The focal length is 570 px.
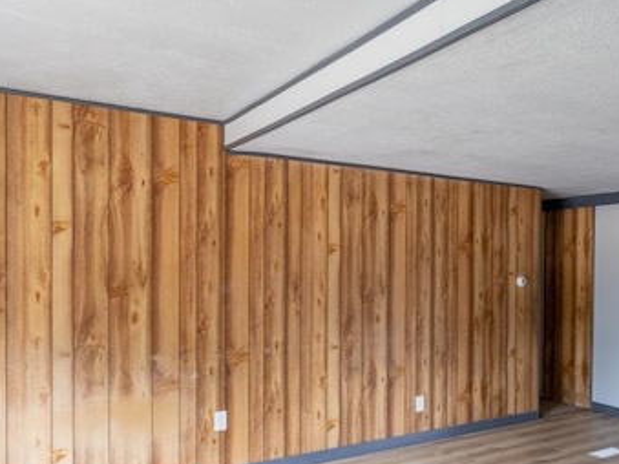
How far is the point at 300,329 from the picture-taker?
409 centimetres

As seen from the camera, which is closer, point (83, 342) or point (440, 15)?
point (440, 15)

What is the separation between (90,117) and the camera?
11.5 ft

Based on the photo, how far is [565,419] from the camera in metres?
5.04

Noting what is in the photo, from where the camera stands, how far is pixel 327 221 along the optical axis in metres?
4.25

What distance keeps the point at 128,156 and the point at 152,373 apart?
1.29 metres

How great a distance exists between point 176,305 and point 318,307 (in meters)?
1.01

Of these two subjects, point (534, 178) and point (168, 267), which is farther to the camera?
point (534, 178)

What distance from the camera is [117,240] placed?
3.54 metres

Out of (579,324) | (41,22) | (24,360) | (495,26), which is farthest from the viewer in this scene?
(579,324)

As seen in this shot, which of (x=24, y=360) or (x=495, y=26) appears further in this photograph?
(x=24, y=360)

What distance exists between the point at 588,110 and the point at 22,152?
2.93 meters

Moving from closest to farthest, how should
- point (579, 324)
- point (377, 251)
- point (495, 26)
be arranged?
point (495, 26), point (377, 251), point (579, 324)

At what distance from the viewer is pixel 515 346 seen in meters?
5.04

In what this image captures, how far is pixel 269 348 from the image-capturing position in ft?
13.0

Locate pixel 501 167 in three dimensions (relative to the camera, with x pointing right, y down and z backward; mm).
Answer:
(1471, -495, -4234)

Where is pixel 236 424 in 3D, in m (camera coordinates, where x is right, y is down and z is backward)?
(-0.46, 1.28, -3.80)

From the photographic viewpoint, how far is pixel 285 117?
296 cm

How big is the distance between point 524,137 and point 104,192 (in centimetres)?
245

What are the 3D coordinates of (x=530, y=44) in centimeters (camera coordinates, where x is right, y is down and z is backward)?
(76, -64, -193)

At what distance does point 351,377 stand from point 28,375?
2069 millimetres

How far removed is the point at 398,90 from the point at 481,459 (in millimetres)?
2903

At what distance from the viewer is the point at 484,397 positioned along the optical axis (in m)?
4.85
